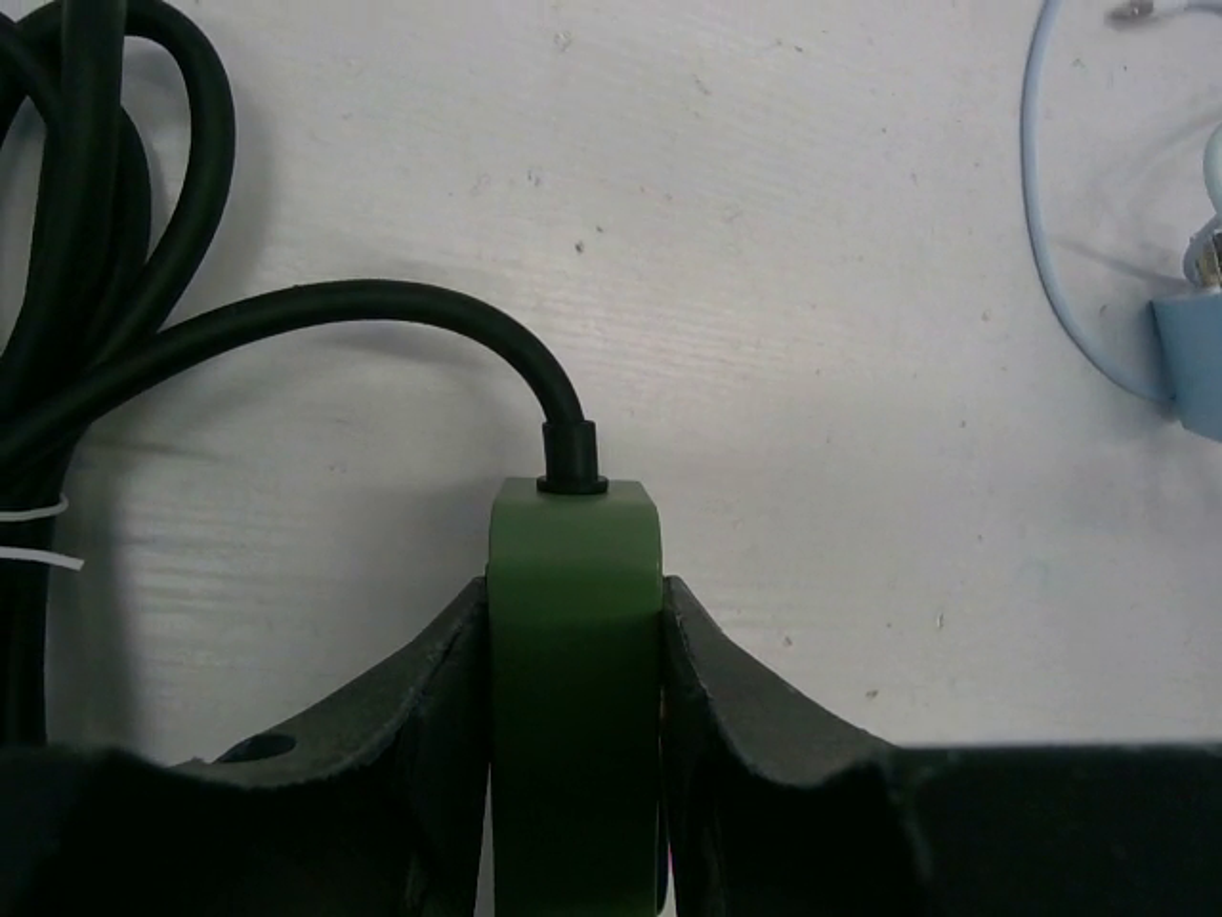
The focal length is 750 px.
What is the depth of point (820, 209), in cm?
18.5
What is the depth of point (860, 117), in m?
0.186
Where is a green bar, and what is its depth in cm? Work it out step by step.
Pixel: (575, 562)
Edge pixels: (493, 698), (657, 698)
Apparent size = 657 - 493 = 164 px
Physical size: about 2.5 cm
Distance from the camera = focal length * physical size / apparent size = 750 * 2.5 / 164 = 11.4 cm
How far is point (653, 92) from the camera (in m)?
0.168
